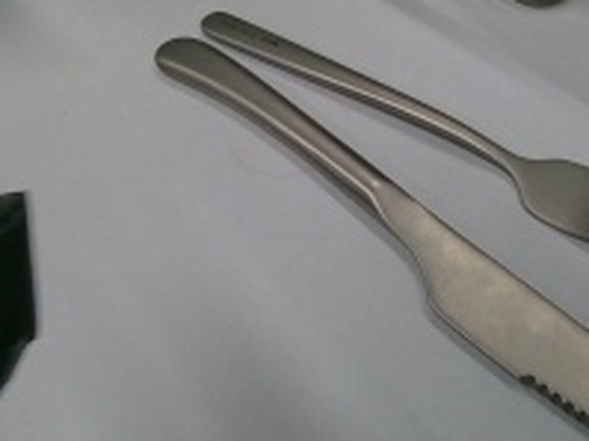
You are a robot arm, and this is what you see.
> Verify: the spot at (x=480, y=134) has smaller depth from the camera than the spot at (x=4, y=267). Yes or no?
no
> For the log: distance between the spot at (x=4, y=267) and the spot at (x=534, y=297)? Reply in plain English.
Roughly 12.7 centimeters.
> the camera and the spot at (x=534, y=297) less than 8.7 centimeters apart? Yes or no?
no
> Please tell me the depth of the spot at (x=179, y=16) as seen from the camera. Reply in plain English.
24.9 centimeters, roughly.
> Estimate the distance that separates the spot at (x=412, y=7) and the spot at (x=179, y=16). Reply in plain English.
9.1 centimeters
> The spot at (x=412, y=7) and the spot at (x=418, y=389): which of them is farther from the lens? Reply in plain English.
The spot at (x=412, y=7) is further away.
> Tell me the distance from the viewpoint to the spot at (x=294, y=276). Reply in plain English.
Its depth is about 17.5 centimeters.
